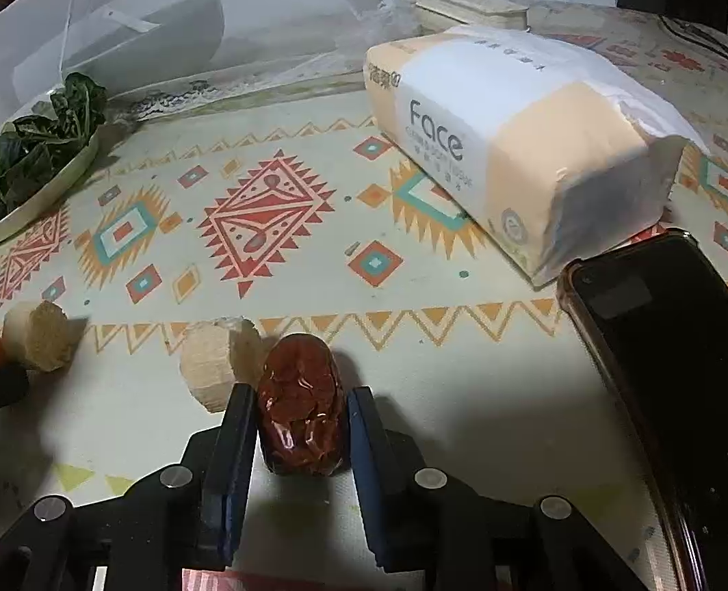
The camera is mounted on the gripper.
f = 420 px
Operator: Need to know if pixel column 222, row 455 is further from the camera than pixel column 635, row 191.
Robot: Nope.
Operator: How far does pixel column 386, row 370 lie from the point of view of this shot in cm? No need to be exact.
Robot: 14 cm.
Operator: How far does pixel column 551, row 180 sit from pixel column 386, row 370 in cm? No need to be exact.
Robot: 8 cm.
